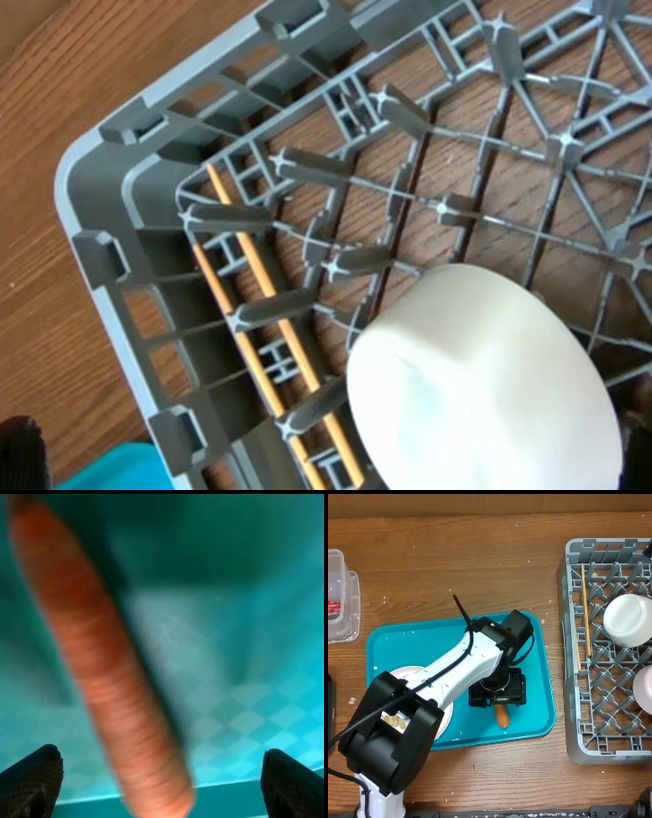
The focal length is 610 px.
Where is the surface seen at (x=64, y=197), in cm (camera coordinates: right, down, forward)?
(-12.7, -2.3, 29.5)

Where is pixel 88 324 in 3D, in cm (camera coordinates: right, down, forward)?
(-16.3, 5.4, 41.9)

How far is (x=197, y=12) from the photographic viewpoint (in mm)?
383

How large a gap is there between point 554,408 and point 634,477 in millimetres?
120

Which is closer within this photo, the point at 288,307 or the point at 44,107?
the point at 288,307

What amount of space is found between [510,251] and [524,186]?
0.113ft

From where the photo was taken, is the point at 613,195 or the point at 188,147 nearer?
the point at 613,195

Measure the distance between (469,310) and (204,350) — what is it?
0.169 metres

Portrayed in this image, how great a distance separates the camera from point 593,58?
0.289 meters

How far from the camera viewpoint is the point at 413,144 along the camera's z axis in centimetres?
32.4

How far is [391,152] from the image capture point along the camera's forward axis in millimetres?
331

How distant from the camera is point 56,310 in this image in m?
0.429

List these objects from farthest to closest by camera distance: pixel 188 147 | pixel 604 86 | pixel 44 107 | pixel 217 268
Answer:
pixel 44 107 > pixel 217 268 > pixel 188 147 > pixel 604 86

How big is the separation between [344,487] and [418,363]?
0.152 m

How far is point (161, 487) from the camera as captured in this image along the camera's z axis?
397 millimetres

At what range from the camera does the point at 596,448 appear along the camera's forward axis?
0.210 m

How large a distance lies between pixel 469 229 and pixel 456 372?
0.129m

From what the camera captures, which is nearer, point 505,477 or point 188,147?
point 505,477

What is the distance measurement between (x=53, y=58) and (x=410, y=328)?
0.339 metres

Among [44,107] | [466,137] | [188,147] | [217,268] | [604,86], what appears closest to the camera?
[604,86]

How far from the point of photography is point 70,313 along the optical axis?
425 millimetres

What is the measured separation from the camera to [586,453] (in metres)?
0.209

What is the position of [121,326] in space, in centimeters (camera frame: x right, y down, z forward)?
(-9.5, 3.8, 28.5)
